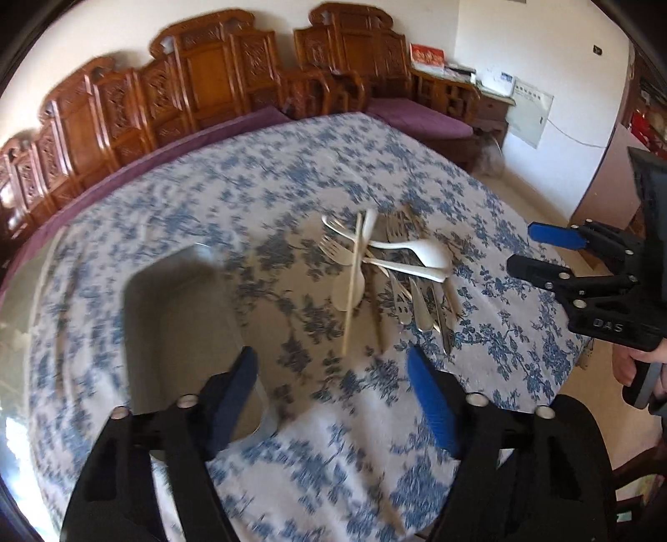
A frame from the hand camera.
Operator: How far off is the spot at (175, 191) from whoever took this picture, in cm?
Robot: 43 centimetres
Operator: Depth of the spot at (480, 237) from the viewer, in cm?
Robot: 34 centimetres
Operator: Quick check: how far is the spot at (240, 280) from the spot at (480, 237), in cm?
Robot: 35 centimetres
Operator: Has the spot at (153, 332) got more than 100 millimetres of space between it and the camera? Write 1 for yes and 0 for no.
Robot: 1
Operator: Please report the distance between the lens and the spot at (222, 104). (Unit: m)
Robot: 0.92 metres
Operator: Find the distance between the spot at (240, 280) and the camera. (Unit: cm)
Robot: 29 centimetres
